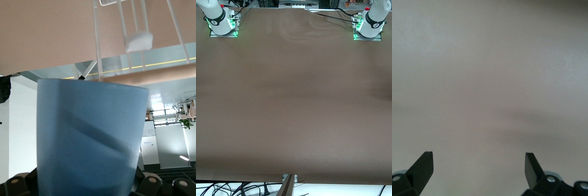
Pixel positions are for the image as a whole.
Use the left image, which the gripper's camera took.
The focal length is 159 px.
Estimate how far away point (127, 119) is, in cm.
8.5
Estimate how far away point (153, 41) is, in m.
0.406
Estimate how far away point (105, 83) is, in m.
0.077
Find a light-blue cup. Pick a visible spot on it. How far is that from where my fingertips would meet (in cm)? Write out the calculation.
Where the fingertips would meet: pixel (90, 159), depth ~ 16.4 cm
Light-blue cup: pixel (91, 139), depth ~ 8.0 cm
Ahead = object depth - fingertip depth = 8.0 - 16.4 = -8.4 cm
Right of the fingertips ~ 0.6 cm
Down from the fingertips ~ -4.2 cm
Total distance = sqrt(ahead**2 + right**2 + down**2) = sqrt((-8.4)**2 + 0.6**2 + (-4.2)**2) = 9.4 cm
